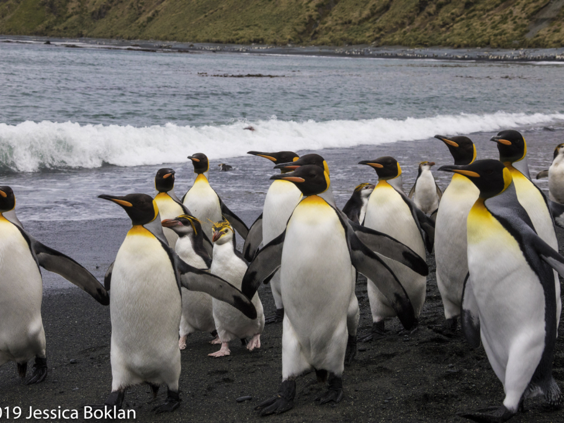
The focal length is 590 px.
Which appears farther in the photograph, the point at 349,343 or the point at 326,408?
the point at 349,343

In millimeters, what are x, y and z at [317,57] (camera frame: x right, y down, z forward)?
(3953, -17236, 66419)

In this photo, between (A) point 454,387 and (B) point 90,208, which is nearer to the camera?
(A) point 454,387

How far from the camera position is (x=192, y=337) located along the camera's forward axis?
4.49 metres

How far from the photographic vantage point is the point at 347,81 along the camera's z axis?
32733 mm

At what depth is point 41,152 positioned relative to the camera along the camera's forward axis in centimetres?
1085

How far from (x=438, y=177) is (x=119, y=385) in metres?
7.25

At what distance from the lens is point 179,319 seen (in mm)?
3286

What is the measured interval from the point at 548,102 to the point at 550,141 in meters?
10.1

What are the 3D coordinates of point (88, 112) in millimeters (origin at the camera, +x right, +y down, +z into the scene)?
(-5725, -2927, 17605)

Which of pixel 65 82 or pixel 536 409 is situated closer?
pixel 536 409

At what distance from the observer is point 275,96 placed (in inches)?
939

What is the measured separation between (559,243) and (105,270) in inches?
169

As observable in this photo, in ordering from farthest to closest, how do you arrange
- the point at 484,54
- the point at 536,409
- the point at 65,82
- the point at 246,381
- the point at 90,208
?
the point at 484,54, the point at 65,82, the point at 90,208, the point at 246,381, the point at 536,409

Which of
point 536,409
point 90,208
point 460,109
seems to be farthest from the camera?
point 460,109

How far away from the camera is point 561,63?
47738 mm

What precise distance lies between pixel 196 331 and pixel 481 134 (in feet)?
42.6

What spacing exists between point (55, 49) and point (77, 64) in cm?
2693

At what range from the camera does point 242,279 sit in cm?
381

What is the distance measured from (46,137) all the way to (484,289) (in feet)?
33.1

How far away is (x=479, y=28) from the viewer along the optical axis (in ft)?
246

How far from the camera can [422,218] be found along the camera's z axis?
434cm

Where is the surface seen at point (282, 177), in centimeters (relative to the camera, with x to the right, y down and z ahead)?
(0, -17, 307)
